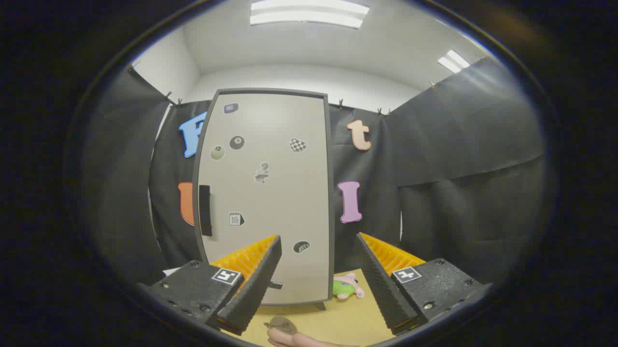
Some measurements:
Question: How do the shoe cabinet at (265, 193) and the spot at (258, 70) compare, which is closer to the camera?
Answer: It looks like the shoe cabinet at (265, 193) is nearer.

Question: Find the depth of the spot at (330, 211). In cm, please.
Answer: Looks like 42.0 cm.

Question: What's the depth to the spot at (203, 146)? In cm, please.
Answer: Somewhere near 35.2 cm.

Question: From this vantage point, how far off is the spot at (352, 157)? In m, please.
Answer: 1.193 m from the camera.

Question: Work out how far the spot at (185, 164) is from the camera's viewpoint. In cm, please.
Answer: Roughly 85.7 cm from the viewpoint.

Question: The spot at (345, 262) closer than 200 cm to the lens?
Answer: yes

